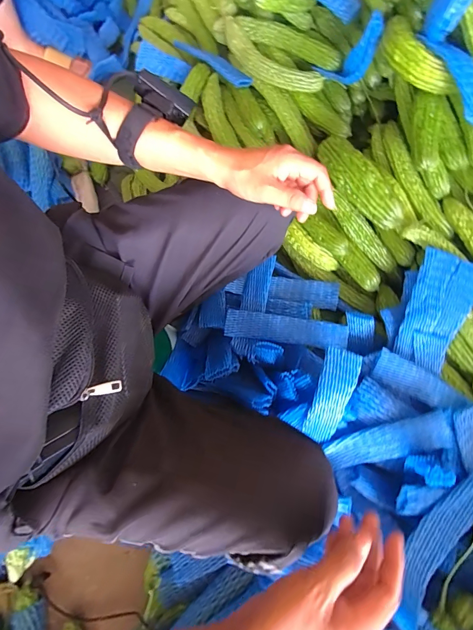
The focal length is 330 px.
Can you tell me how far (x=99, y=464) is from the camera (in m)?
0.42

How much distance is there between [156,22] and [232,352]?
38.68 inches

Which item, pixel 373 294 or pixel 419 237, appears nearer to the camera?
pixel 419 237

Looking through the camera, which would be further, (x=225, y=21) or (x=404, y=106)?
(x=225, y=21)

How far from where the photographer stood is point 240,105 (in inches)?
28.44

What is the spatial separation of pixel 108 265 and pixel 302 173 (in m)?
0.28

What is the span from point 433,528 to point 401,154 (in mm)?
653

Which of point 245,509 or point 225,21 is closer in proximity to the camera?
point 245,509

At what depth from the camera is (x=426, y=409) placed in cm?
55.7

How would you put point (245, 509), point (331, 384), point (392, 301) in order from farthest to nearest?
point (392, 301)
point (331, 384)
point (245, 509)

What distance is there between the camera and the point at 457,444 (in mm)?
543

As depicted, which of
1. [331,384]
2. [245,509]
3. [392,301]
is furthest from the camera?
[392,301]

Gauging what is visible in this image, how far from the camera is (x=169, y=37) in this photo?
878 millimetres

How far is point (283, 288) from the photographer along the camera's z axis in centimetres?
69.7

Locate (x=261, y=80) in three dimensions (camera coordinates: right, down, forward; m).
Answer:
(0.065, -0.541, 0.699)

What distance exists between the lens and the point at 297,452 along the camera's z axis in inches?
15.95

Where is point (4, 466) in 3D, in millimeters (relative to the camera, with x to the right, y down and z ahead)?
(-190, 122, 324)

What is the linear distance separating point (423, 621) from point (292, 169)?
647mm

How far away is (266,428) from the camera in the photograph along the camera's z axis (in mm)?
443

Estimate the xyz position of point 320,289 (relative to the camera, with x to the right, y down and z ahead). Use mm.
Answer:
(182, -60, 675)

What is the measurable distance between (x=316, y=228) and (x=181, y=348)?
378 millimetres

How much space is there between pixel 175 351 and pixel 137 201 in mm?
342

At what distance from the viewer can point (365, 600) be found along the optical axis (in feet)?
0.99
